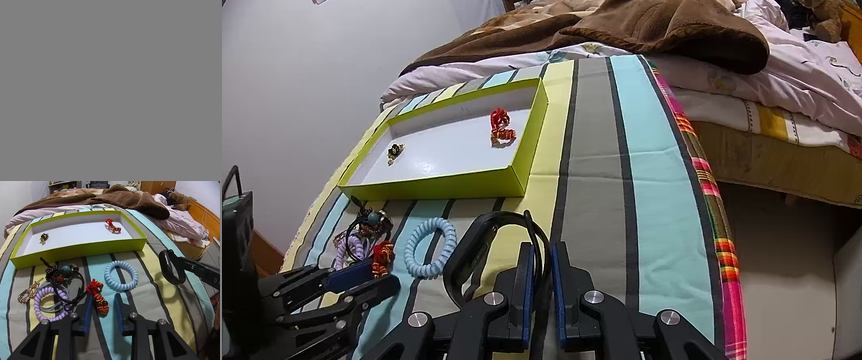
| measured depth of the red beaded charm at (99, 298) | 113 mm. |
| depth to the green tray at (79, 251) | 154 mm. |
| the gold clip at (28, 293) distance from lens | 112 mm. |
| dist the black wristband at (171, 268) to the red beaded charm at (99, 298) | 110 mm. |
| the striped bedspread at (151, 298) depth (from camera) | 135 mm. |
| distance camera to pixel (130, 297) | 134 mm. |
| greater camera distance (pixel (161, 207), the black wristband at (171, 268)) | Pixel (161, 207). |
| pixel (61, 253) z distance from camera | 146 mm. |
